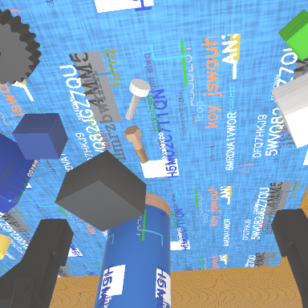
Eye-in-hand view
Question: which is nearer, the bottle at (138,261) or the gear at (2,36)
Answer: gear

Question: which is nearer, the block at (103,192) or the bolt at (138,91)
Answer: bolt

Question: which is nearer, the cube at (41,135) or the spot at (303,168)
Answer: cube at (41,135)

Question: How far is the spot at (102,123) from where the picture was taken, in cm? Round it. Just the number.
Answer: 23

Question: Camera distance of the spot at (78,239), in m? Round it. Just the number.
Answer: 0.37

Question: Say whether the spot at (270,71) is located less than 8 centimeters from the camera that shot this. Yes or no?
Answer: no

